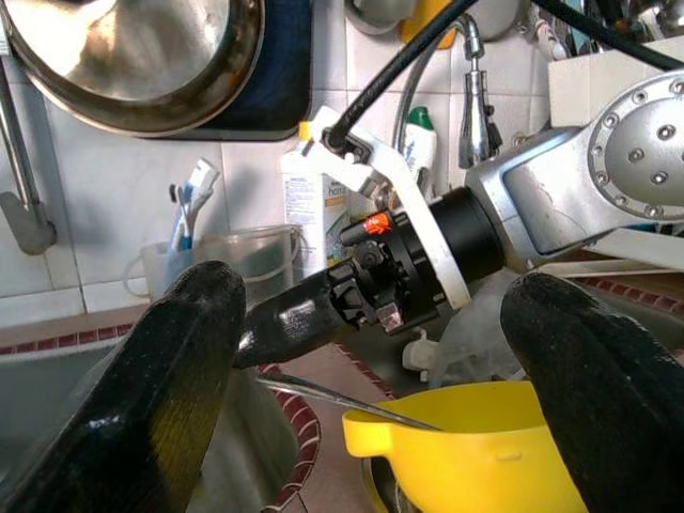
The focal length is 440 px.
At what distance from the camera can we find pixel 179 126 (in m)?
0.516

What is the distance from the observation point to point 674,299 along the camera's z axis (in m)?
0.550

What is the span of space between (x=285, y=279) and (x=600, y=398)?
0.499 m

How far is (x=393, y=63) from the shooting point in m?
0.165

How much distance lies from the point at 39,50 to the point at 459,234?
1.567ft

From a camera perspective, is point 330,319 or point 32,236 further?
point 32,236

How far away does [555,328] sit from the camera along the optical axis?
8.2 centimetres

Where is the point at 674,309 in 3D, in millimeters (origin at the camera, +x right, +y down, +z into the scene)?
(421, 70, 537)

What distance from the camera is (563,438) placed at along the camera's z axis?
3.14 inches

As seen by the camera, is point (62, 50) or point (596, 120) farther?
point (62, 50)

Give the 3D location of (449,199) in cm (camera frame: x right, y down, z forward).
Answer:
(5.2, -2.7, 20.8)

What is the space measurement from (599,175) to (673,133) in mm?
28

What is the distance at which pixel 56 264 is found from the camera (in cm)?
52.9

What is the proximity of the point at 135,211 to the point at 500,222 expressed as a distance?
49.9 cm

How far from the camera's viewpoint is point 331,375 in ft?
1.294

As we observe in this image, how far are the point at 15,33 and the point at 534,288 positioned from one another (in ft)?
1.818

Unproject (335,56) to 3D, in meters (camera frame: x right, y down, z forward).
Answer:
(-0.012, -0.297, 0.640)

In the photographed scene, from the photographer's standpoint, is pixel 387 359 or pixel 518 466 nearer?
pixel 518 466

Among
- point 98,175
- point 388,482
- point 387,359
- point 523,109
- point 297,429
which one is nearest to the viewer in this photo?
point 388,482

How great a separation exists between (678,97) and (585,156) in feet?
0.117

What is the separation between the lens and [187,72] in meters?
0.468

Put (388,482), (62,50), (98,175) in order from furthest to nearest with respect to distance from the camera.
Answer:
(98,175) → (62,50) → (388,482)

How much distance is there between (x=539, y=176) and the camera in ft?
0.619
